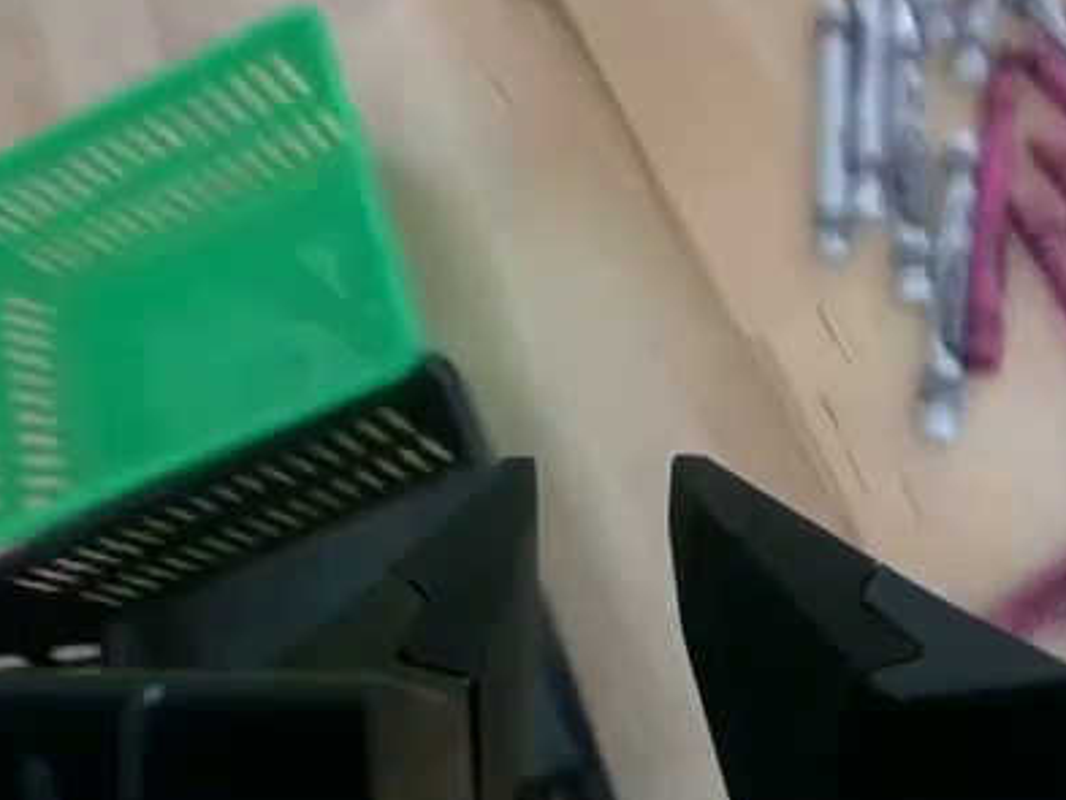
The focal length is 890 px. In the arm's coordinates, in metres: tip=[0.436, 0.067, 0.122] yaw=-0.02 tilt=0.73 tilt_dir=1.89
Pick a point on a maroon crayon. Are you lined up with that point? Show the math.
Maroon crayon: at (1051, 597)
Going straight down, the gripper lands at: (715, 560)
Offset right in the image ~ 0.075 m
Offset up in the image ~ -0.010 m
Image right, in the arm's axes = (cos(yaw), sin(yaw)) = (cos(-0.02), sin(-0.02)) = (1.000, -0.020)
Image up, in the arm's axes = (-sin(yaw), cos(yaw)) = (0.020, 1.000)
Move = offset right * image right + offset up * image up = 0.075 * (1.000, -0.020) + (-0.010) * (0.020, 1.000) = (0.075, -0.011) m
New position = tip + move = (0.436, 0.067) + (0.075, -0.011) = (0.511, 0.056) m
Length of the move = sqrt(0.075**2 + (-0.011)**2) = 0.076 m
Lined up (within 0.02 m)? 0.076 >= 0.02, so no
